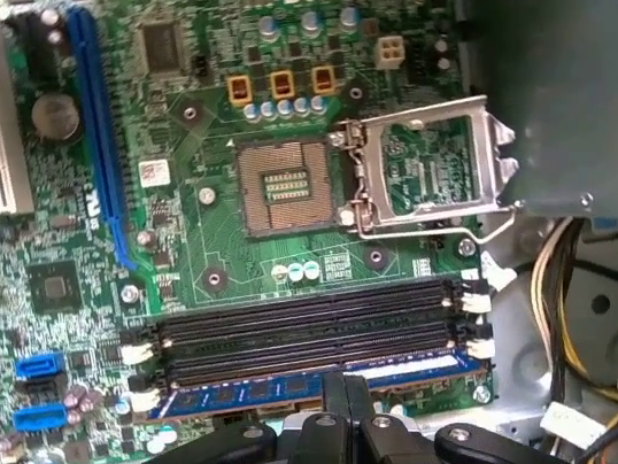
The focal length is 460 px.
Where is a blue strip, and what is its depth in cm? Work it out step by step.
Pixel: (79, 22)
Opposite edges: (79, 7), (123, 265)
Apparent size = sqrt((123 - 79)^2 + (265 - 7)^2) = 262 px
Real size: about 11.0 cm
Distance = focal length * real size / apparent size = 460 * 11.0 / 262 = 19.3 cm
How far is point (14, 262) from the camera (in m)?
0.20
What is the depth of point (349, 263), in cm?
21.2
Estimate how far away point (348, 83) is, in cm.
20.5
